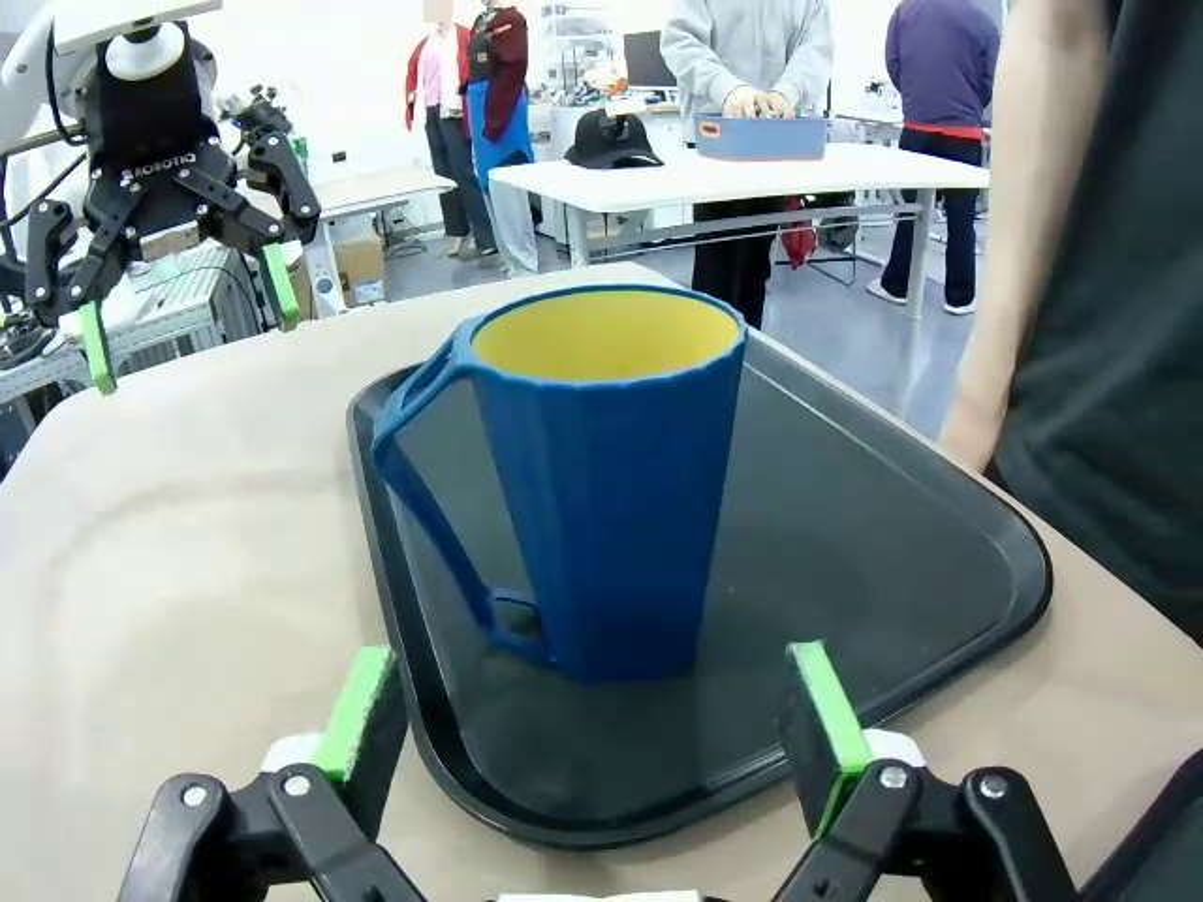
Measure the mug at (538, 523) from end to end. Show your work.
Physical size ~ 12.8 cm
Edge pixels: (517, 654), (577, 287)
Apparent size = sqrt((577 - 517)**2 + (654 - 287)**2) = 372 px
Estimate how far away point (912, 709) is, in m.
0.195
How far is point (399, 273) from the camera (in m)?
3.599
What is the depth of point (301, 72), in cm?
332.9
